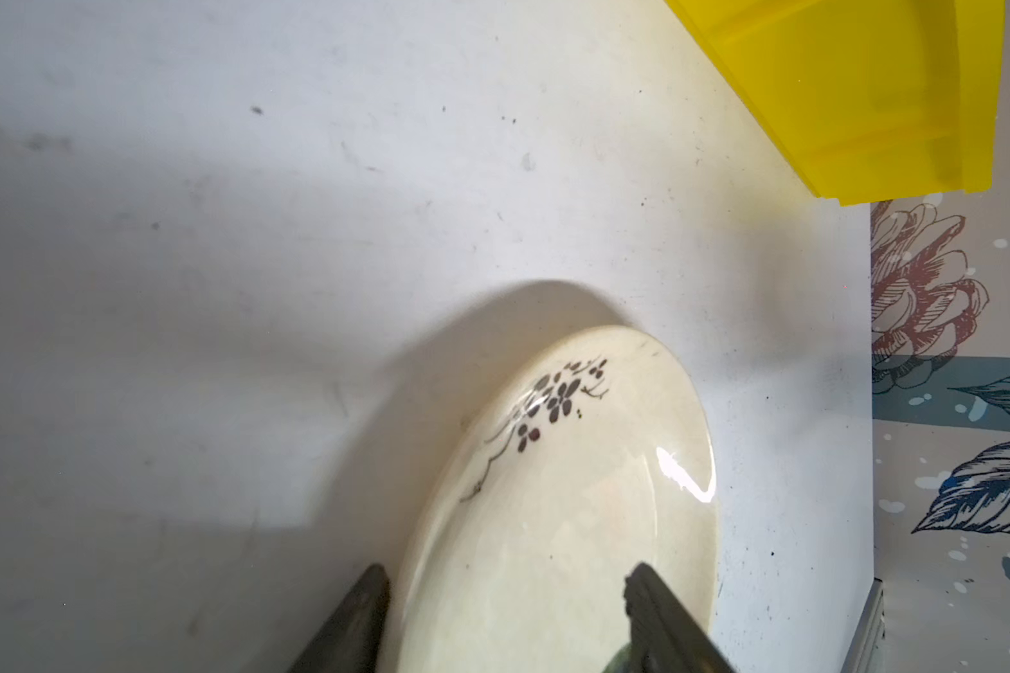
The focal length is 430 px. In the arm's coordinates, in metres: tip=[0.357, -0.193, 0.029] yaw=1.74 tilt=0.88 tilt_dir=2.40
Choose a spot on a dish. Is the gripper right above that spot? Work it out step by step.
Dish: at (559, 496)
Spot straight below the gripper: (464, 560)
Offset right in the image: about 0.037 m
Offset up in the image: about 0.007 m
Image right, in the arm's axes = (cos(yaw), sin(yaw)) = (cos(1.74), sin(1.74)) = (-0.168, 0.986)
Image up, in the arm's axes = (-sin(yaw), cos(yaw)) = (-0.986, -0.168)
Move = offset right * image right + offset up * image up = 0.037 * (-0.168, 0.986) + 0.007 * (-0.986, -0.168) = (-0.013, 0.035) m
New position = tip + move = (0.357, -0.193) + (-0.013, 0.035) = (0.344, -0.158) m
Length of the move = sqrt((-0.013)^2 + 0.035^2) = 0.037 m
Lined up (within 0.02 m)? 0.037 >= 0.02, so no
